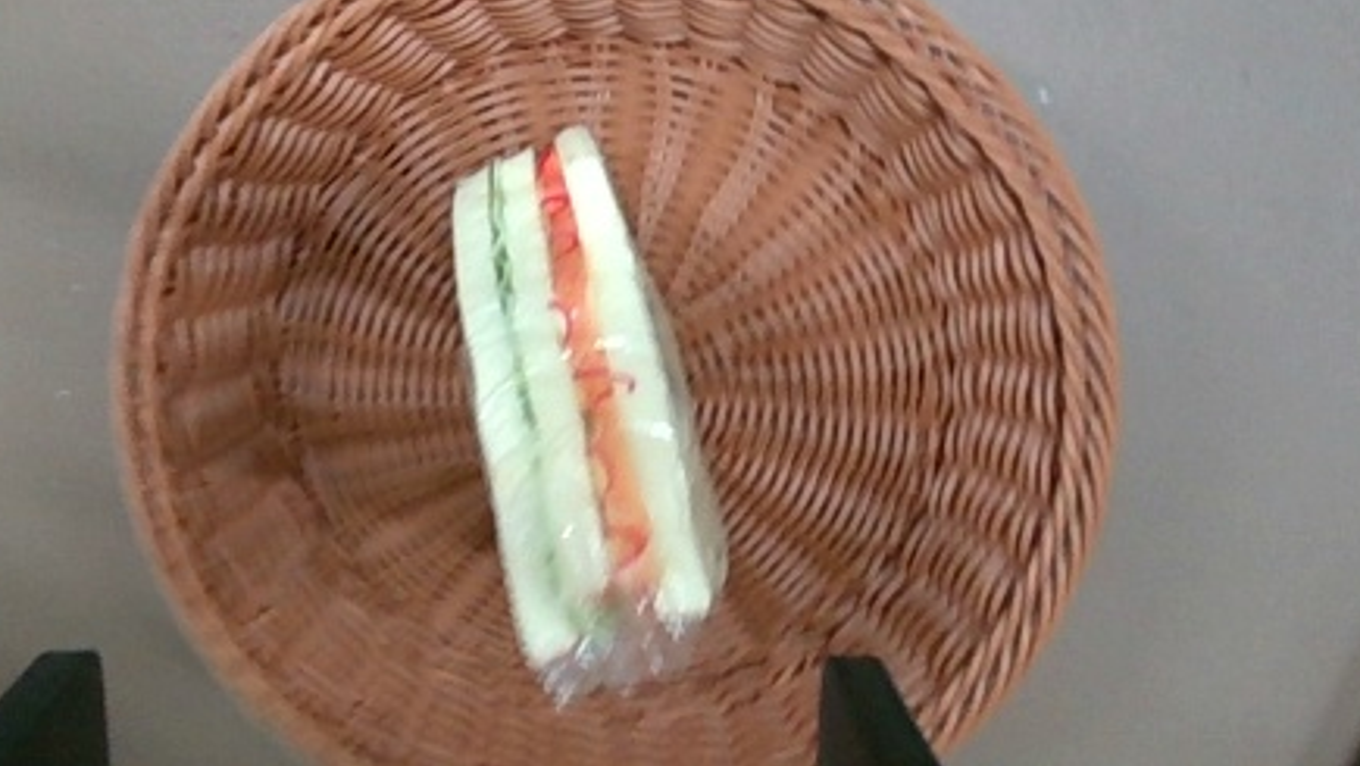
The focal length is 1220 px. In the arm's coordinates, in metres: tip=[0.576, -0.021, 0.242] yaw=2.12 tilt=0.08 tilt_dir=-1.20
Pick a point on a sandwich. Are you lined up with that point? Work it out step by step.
Sandwich: pixel (586, 420)
Spot straight below the gripper: (554, 399)
Offset right in the image ≈ 0.009 m
Offset up in the image ≈ -0.005 m
Image right, in the arm's axes = (cos(yaw), sin(yaw)) = (cos(2.12), sin(2.12)) = (-0.522, 0.853)
Image up, in the arm's axes = (-sin(yaw), cos(yaw)) = (-0.853, -0.522)
Move = offset right × image right + offset up × image up = 0.009 × (-0.522, 0.853) + (-0.005) × (-0.853, -0.522) = (0.000, 0.010) m
Goal = tip + move = (0.576, -0.021) + (0.000, 0.010) = (0.576, -0.011) m
Length of the move = √(0.000² + 0.010²) = 0.010 m
Lined up (within 0.02 m)? 0.010 < 0.02, so yes
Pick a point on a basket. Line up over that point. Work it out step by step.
Basket: pixel (930, 458)
Spot straight below the gripper: (554, 399)
Offset right in the image ≈ 0.115 m
Offset up in the image ≈ -0.040 m
Image right, in the arm's axes = (cos(yaw), sin(yaw)) = (cos(2.12), sin(2.12)) = (-0.522, 0.853)
Image up, in the arm's axes = (-sin(yaw), cos(yaw)) = (-0.853, -0.522)
Move = offset right × image right + offset up × image up = 0.115 × (-0.522, 0.853) + (-0.040) × (-0.853, -0.522) = (-0.026, 0.119) m
Goal = tip + move = (0.576, -0.021) + (-0.026, 0.119) = (0.550, 0.098) m
Length of the move = √((-0.026)² + 0.119²) = 0.122 m
Lined up before the move (within 0.02 m)? 0.122 ≥ 0.02, so no
